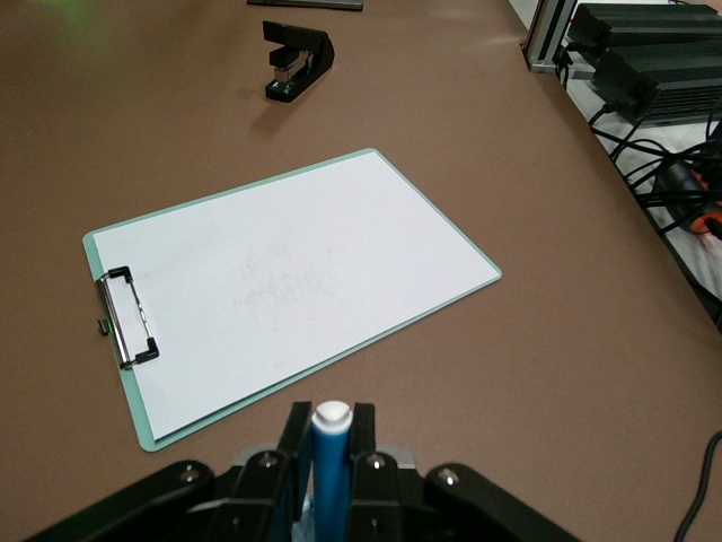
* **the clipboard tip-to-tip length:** 31 cm
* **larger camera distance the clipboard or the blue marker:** the clipboard
